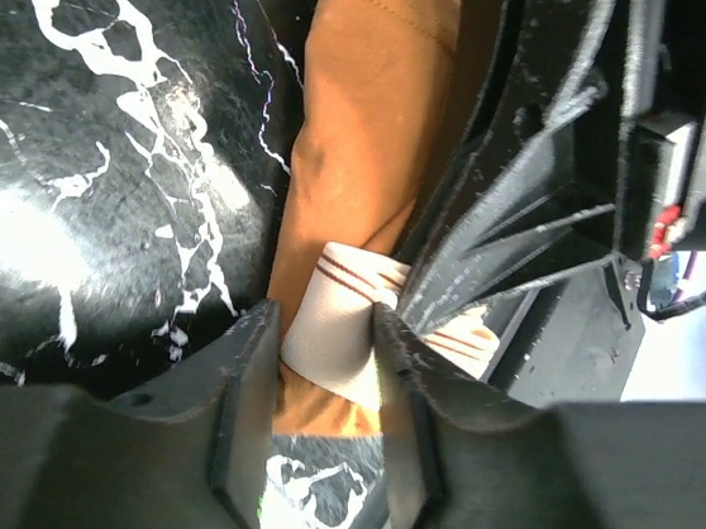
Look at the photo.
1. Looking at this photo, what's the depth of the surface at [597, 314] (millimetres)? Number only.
333
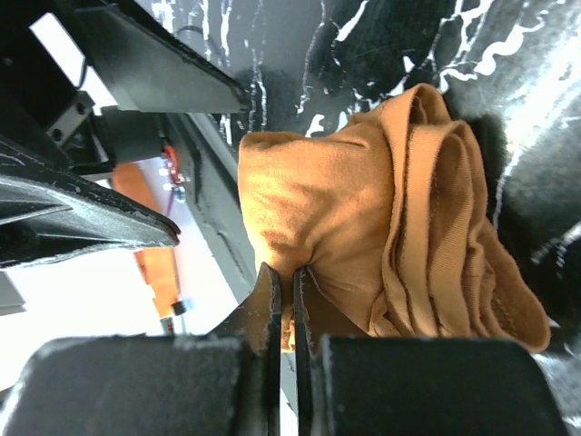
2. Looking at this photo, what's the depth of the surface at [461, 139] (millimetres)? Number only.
98
